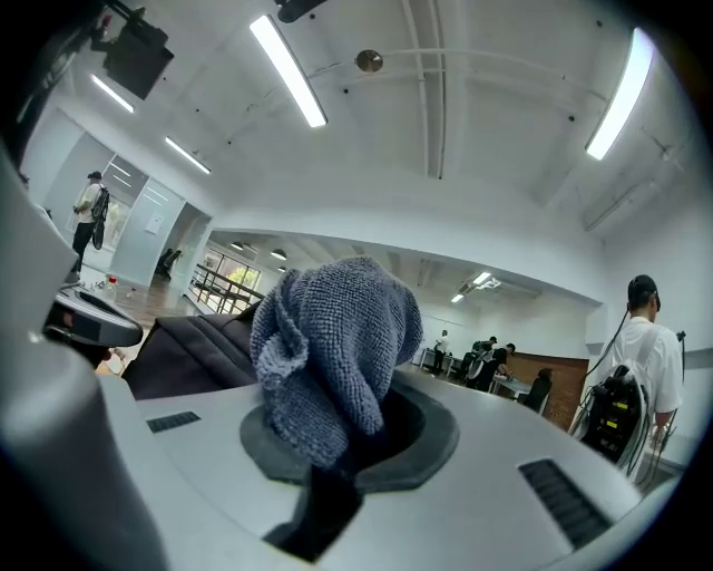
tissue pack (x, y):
no tissue pack in this image
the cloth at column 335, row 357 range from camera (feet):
0.2
